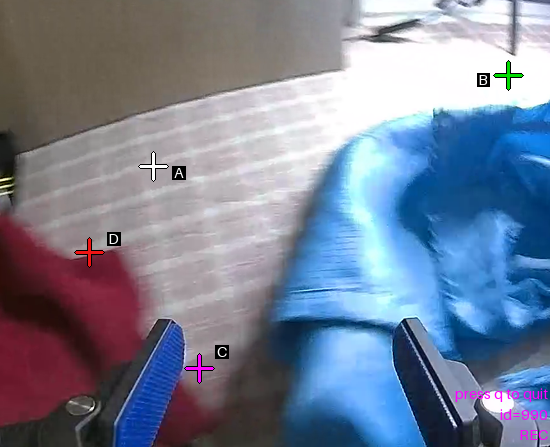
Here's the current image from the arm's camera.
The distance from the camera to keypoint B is 44.1 cm.
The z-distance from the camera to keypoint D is 29.9 cm.
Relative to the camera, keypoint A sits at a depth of 35.1 cm.
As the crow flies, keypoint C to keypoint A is 19.1 cm.
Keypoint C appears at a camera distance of 24.8 cm.
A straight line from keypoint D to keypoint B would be 54.1 cm long.
